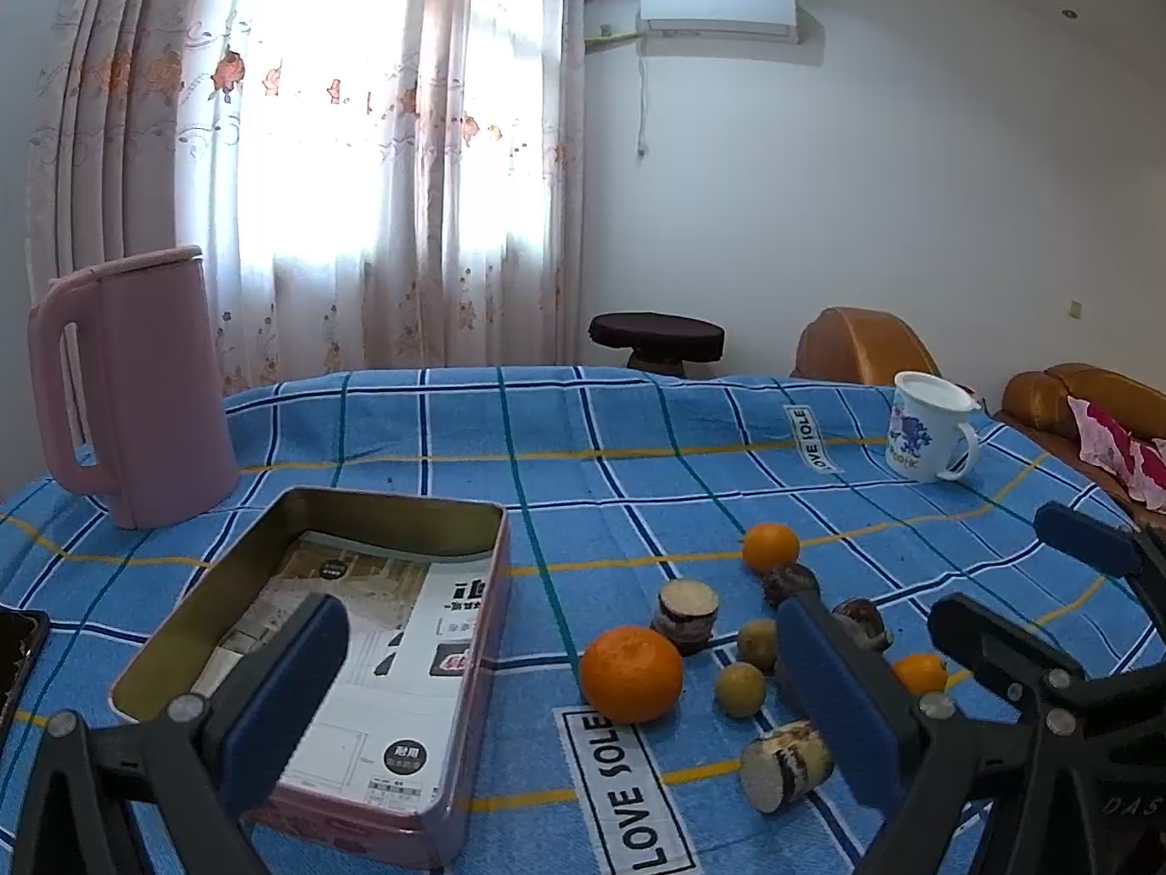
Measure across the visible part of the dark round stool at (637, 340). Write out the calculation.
Actual size ~ 58.3 cm
Edges: (589, 334), (722, 352)
Apparent size = sqrt((722 - 589)**2 + (352 - 334)**2) = 134 px
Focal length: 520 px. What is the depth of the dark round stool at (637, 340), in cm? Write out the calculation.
Distance from the camera = focal length * actual size / apparent size = 520 * 58.3 / 134 = 226.2 cm
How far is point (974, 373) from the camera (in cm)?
205.0
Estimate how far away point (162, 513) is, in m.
0.320
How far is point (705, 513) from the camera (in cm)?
39.0
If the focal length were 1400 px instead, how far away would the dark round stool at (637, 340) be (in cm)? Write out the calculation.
Distance from the camera = focal length * actual size / apparent size = 1400 * 58.3 / 134 = 609.1 cm
